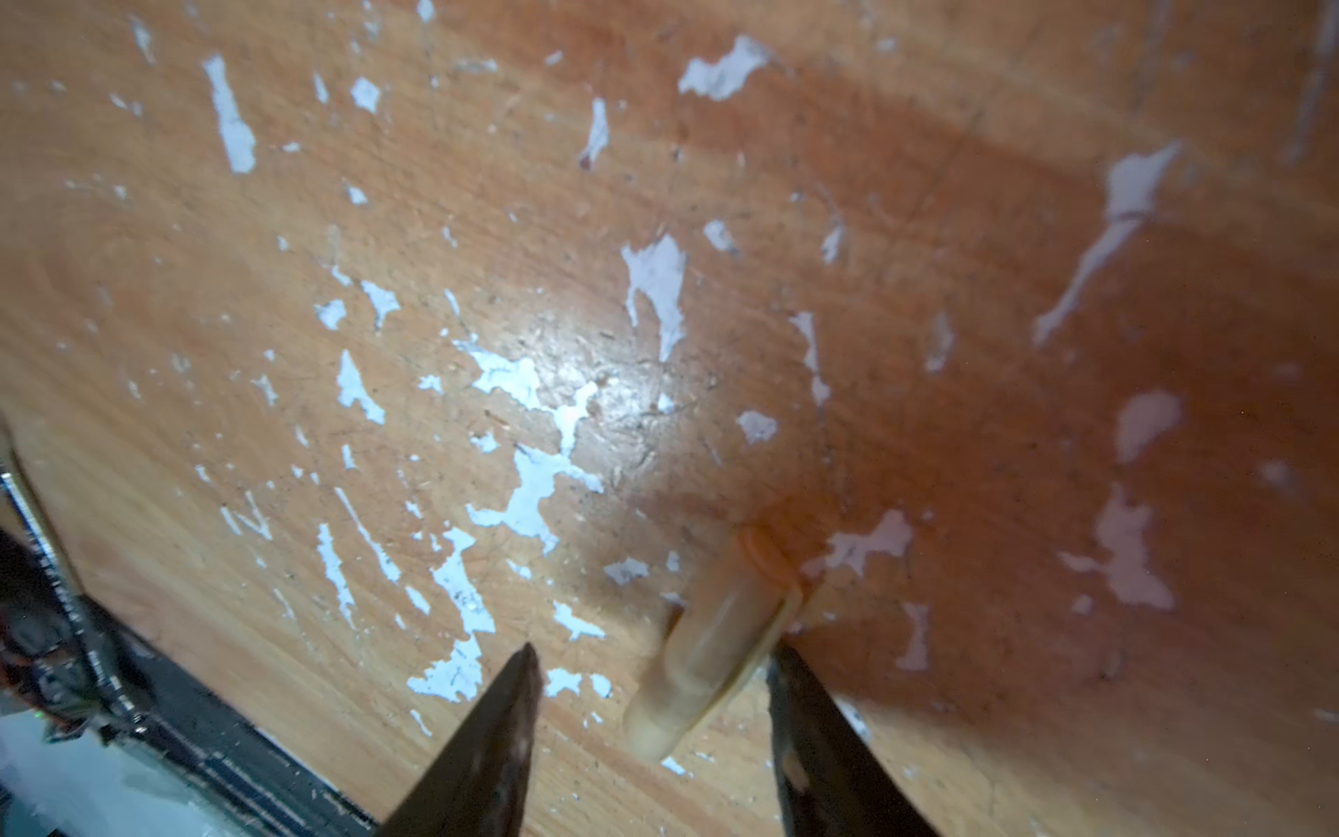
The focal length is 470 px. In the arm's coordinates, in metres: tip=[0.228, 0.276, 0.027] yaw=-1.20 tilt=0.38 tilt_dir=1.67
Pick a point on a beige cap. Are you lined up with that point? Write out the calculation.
Beige cap: at (713, 646)
Going straight down, the gripper lands at: (659, 649)
Error right in the picture ~ 0.011 m
Error up in the picture ~ 0.007 m
Picture right, in the arm's axes = (cos(yaw), sin(yaw)) = (cos(-1.20), sin(-1.20)) = (0.362, -0.932)
Picture up, in the arm's axes = (-sin(yaw), cos(yaw)) = (0.932, 0.362)
Move = error right * picture right + error up * picture up = 0.011 * (0.362, -0.932) + 0.007 * (0.932, 0.362) = (0.011, -0.008) m
New position = tip + move = (0.228, 0.276) + (0.011, -0.008) = (0.239, 0.268) m
Length of the move = sqrt(0.011**2 + (-0.008)**2) = 0.014 m
Lined up (within 0.02 m)? 0.014 < 0.02, so yes
